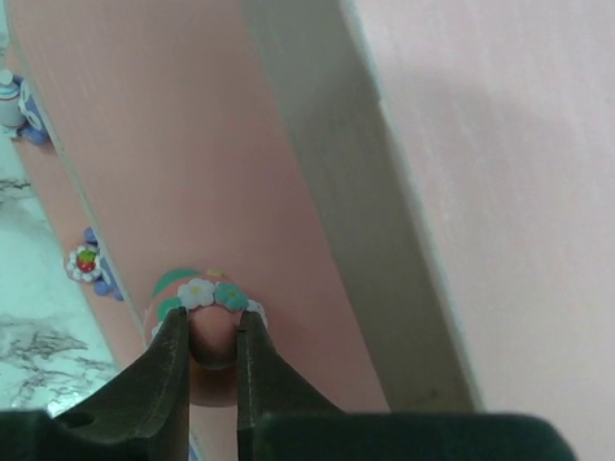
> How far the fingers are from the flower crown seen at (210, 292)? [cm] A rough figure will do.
1 cm from the fingertips.
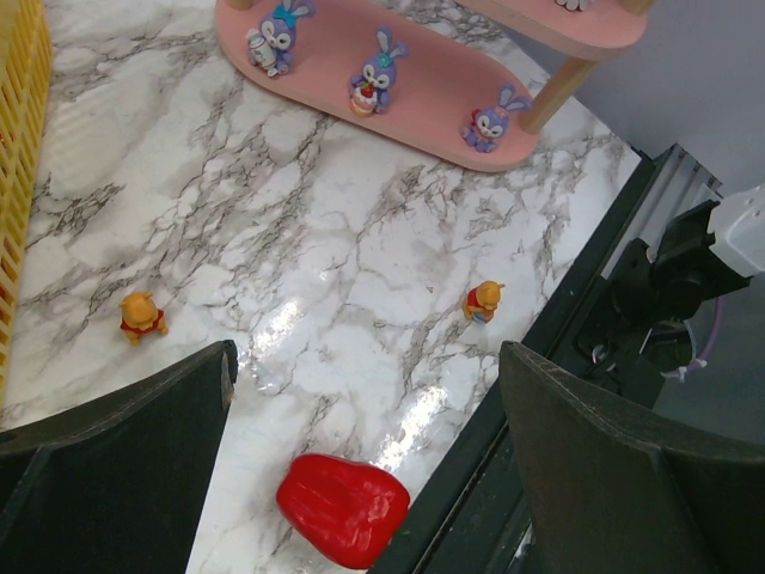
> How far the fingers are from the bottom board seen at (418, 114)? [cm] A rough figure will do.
44 cm from the fingertips.
